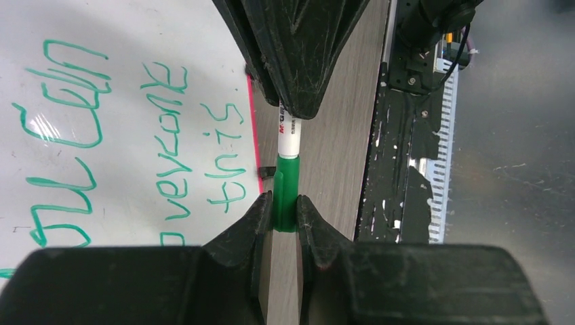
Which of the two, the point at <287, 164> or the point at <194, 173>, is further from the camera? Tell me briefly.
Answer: The point at <194, 173>, by depth.
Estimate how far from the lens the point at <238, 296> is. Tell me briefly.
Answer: 5.3 centimetres.
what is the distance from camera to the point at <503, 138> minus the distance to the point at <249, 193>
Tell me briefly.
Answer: It's 9.9 centimetres farther away.
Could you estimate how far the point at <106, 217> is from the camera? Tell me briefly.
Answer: 23.0 centimetres from the camera.
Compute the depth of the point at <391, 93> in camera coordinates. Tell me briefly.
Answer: The point at <391, 93> sits about 45.6 centimetres away.
